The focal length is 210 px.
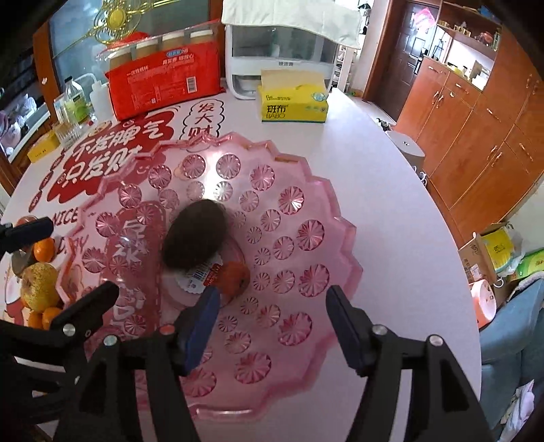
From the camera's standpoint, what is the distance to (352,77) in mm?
2268

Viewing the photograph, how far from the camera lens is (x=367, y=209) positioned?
0.875ft

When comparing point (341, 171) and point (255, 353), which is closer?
point (255, 353)

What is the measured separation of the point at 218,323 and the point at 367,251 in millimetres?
183

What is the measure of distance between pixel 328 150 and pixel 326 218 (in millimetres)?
203

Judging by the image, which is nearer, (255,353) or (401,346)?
(401,346)

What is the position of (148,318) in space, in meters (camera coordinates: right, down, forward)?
(-0.127, 0.086, 0.171)

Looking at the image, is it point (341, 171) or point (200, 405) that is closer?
point (200, 405)

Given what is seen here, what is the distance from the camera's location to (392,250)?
0.772ft

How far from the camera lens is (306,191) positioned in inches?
7.73

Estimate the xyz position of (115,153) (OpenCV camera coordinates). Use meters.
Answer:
(-0.312, -0.161, 0.302)

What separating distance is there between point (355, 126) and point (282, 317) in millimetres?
421

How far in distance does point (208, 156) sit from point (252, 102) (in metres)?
0.29

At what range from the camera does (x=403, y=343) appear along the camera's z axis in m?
0.06

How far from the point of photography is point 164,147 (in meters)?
0.20

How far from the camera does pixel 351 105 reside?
45.9 centimetres

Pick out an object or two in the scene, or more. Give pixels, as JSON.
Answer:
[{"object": "yellowish pear", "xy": [39, 287]}]

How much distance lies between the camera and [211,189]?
9.06 inches
